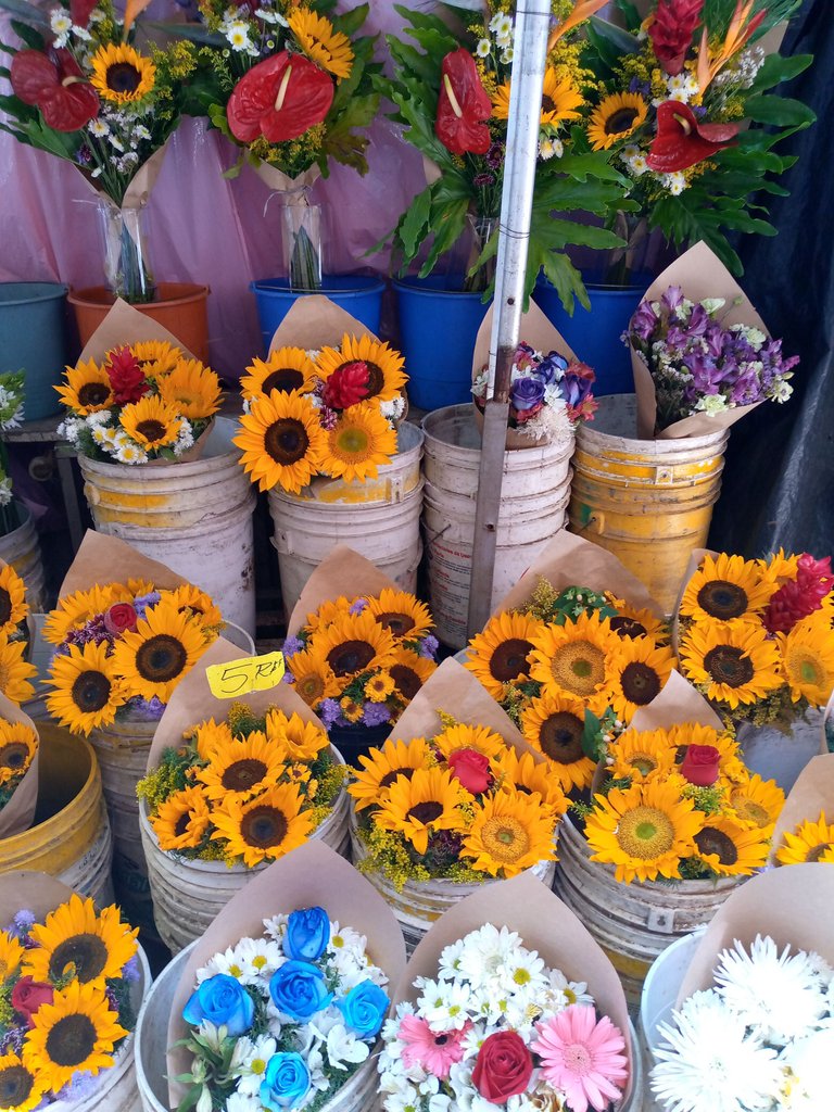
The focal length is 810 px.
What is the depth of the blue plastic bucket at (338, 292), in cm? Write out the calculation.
Edge pixels: (256, 313), (383, 296)
Real size ~ 34.0 cm
Size in pixels = sqrt((383 - 256)**2 + (313 - 296)**2) = 128 px
Distance from the camera = focal length * real size / size in pixels = 810 * 34.0 / 128 = 215.2 cm
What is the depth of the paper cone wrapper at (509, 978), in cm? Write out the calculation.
Edge pixels: (379, 1057), (641, 1057)
Real size ~ 31.6 cm
Size in pixels = 641 - 379 = 262 px
Distance from the camera = focal length * real size / size in pixels = 810 * 31.6 / 262 = 97.7 cm
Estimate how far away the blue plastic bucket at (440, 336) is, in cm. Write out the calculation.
Edge pixels: (438, 276), (438, 409)
Real size ~ 36.6 cm
Size in pixels = 409 - 276 = 133 px
Distance from the camera = focal length * real size / size in pixels = 810 * 36.6 / 133 = 222.9 cm
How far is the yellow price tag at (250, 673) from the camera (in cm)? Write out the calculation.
Edge pixels: (208, 686), (285, 666)
Real size ~ 11.6 cm
Size in pixels = sqrt((285 - 208)**2 + (686 - 666)**2) = 80 px
Distance from the camera = focal length * real size / size in pixels = 810 * 11.6 / 80 = 117.5 cm
